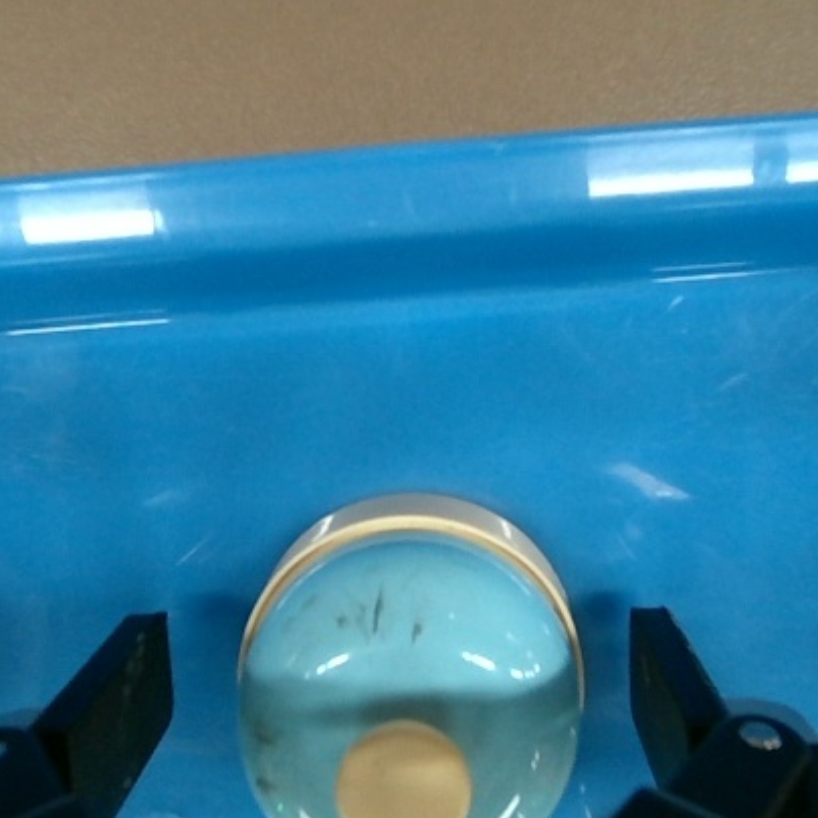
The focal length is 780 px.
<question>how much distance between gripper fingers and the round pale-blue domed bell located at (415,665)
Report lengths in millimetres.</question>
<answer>42</answer>
